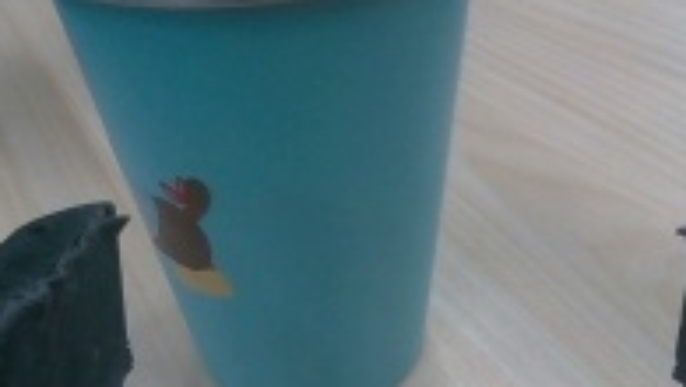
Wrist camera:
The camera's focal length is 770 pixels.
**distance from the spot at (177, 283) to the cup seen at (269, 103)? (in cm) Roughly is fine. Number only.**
6

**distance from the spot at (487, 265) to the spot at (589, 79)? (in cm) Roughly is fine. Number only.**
12

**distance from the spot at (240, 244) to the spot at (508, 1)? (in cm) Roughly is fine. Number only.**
27

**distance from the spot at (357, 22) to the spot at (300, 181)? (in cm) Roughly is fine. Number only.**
3

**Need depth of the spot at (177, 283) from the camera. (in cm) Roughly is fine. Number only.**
17

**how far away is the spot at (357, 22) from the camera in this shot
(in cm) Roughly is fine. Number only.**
12

